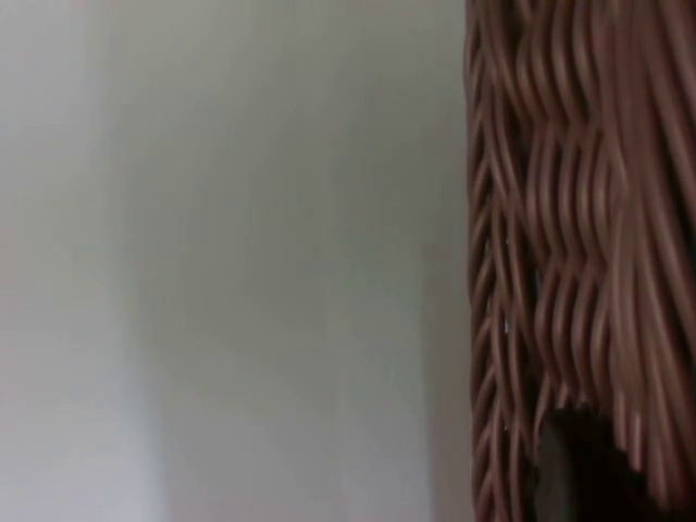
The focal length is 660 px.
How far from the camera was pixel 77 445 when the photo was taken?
0.157m

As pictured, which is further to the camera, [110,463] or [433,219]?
[433,219]

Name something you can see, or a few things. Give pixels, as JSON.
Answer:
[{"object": "woven wall", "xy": [566, 218]}]

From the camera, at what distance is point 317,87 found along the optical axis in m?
0.188

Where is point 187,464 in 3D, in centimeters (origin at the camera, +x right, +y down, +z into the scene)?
(-4.2, 4.9, 17.0)

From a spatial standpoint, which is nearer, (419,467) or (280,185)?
(280,185)

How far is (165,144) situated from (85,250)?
0.033 m

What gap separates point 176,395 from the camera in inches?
6.63

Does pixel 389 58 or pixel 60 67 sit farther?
pixel 389 58

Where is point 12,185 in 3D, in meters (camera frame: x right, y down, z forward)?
(-0.076, -0.020, 0.150)

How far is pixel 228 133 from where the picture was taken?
6.90 inches

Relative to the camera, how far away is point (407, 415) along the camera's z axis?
205 millimetres

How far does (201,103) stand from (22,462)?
95 mm

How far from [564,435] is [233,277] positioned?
0.300 feet

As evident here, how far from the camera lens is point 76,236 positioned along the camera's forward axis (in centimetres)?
15.7

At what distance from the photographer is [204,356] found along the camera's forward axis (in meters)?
0.172

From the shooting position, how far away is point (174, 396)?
16.8cm

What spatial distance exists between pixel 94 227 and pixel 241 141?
0.044 m
